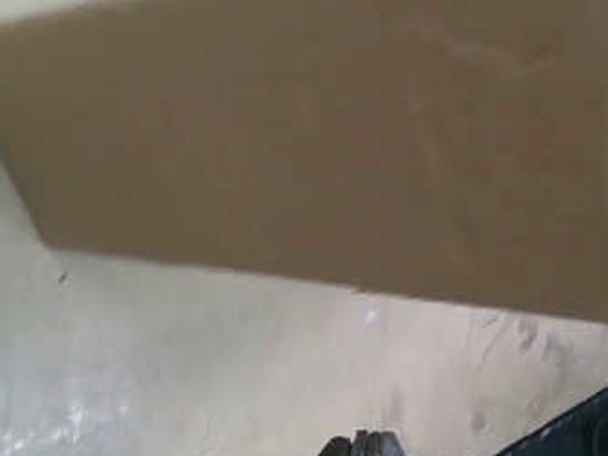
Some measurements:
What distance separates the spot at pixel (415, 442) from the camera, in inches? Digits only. 14.3
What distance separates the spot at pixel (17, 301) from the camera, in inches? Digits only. 9.2
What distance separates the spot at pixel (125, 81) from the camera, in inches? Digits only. 6.7
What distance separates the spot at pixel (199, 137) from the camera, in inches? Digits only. 6.3
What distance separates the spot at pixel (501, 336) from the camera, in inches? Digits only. 16.3
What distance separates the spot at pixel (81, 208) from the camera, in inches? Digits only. 8.5
